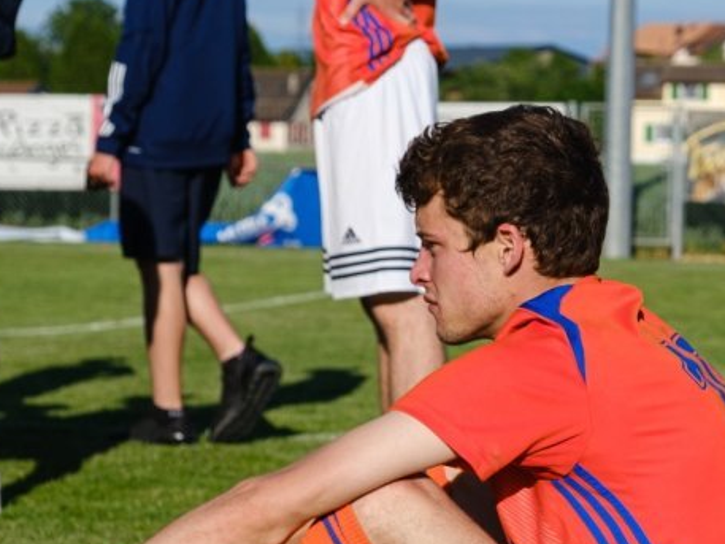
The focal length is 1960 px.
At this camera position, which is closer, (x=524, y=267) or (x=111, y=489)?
(x=524, y=267)

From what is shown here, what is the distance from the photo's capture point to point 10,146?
28.8 meters

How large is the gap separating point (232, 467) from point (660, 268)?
14695mm

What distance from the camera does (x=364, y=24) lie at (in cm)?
565

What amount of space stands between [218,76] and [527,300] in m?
5.23

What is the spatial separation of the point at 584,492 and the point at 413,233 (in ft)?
9.12

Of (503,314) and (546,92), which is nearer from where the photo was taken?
(503,314)

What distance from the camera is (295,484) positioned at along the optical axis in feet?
9.08

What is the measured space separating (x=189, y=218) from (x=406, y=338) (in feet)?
8.84

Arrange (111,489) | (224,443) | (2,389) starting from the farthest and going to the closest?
(2,389), (224,443), (111,489)

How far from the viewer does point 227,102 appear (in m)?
8.15

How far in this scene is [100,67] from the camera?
8173 cm

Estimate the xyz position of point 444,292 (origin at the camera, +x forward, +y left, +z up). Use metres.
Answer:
(3.08, -0.13, -0.03)

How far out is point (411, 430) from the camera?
9.00 feet

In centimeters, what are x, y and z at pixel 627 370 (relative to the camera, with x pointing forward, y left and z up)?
(283, -39, -14)

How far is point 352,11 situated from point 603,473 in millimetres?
3010

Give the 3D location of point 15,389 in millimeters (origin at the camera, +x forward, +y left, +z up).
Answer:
(9948, 1723, -589)

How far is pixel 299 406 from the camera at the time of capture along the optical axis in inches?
366

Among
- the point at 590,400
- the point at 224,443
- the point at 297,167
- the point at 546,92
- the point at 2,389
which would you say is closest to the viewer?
the point at 590,400

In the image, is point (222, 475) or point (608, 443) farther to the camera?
point (222, 475)

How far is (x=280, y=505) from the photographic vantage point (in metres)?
2.77

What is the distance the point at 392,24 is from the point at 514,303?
8.84 ft

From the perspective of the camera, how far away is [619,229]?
24359mm
